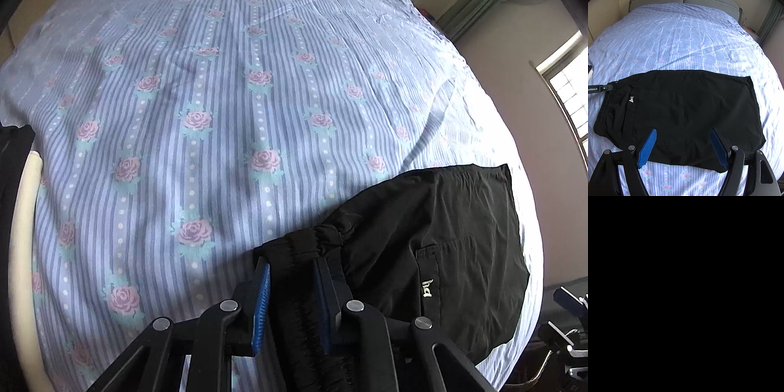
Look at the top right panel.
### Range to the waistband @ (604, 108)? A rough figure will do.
20cm

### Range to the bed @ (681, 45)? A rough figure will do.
35cm

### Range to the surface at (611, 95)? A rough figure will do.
22cm

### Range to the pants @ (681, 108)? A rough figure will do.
23cm

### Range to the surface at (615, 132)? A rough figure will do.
18cm

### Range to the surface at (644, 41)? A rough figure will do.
35cm

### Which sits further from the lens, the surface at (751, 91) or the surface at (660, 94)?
the surface at (751, 91)

